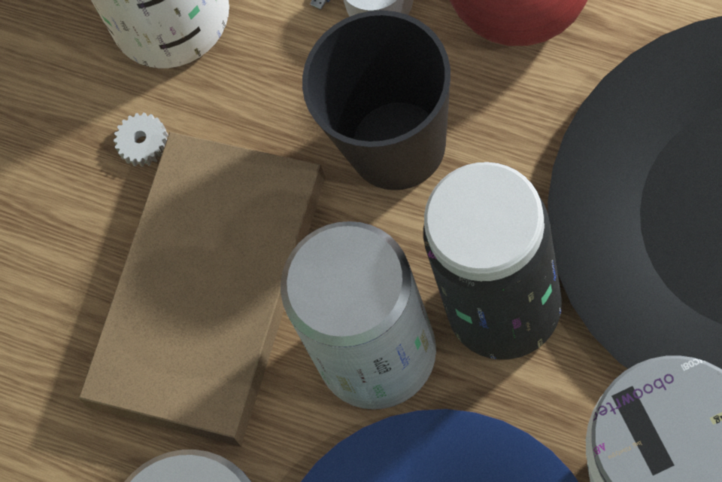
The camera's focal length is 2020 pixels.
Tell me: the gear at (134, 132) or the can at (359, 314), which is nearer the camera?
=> the can
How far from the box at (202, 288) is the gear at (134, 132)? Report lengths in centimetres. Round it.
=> around 11 centimetres
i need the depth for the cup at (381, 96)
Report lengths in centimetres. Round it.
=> around 115 centimetres
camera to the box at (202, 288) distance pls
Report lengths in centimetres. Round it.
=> around 112 centimetres
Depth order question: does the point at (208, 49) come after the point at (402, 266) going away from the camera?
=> yes
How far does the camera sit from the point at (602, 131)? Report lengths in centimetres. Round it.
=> around 113 centimetres
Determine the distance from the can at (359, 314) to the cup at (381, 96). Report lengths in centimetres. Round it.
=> around 20 centimetres
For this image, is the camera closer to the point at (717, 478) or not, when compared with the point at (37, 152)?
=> yes
